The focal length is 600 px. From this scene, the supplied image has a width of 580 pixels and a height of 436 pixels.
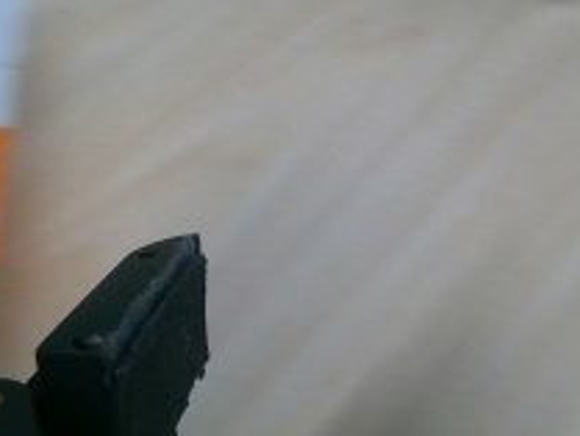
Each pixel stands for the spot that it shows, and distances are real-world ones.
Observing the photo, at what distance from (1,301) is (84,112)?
0.214 ft

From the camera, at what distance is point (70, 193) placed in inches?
7.22

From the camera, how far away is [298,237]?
6.76 inches

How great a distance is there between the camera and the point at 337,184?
18.0cm

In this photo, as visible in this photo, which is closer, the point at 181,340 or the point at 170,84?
the point at 181,340

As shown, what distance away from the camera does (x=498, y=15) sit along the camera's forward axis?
21.5 centimetres

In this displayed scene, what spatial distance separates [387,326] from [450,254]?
1.13 inches

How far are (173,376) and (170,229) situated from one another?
3.66 inches

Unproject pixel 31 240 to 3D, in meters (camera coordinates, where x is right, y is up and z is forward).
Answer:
(-0.072, -0.006, 0.176)

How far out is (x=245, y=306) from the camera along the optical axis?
0.531ft

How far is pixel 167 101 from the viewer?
7.88 inches

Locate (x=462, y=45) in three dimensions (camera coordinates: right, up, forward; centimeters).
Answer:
(6.1, 6.0, 20.8)

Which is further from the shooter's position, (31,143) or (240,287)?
(31,143)

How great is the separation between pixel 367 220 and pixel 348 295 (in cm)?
2.4

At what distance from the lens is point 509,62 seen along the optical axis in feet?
0.67

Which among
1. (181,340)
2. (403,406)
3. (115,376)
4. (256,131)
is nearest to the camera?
(115,376)

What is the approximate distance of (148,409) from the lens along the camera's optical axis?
7.7 centimetres

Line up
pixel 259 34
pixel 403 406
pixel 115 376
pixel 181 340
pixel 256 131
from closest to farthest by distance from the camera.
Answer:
pixel 115 376 → pixel 181 340 → pixel 403 406 → pixel 256 131 → pixel 259 34

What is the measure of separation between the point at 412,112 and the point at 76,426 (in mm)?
150

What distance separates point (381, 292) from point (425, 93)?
7.4 cm

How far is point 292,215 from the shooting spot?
0.18 meters

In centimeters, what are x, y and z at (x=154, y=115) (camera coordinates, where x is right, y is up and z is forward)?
(-4.3, 3.3, 19.7)

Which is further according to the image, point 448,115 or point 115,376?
point 448,115
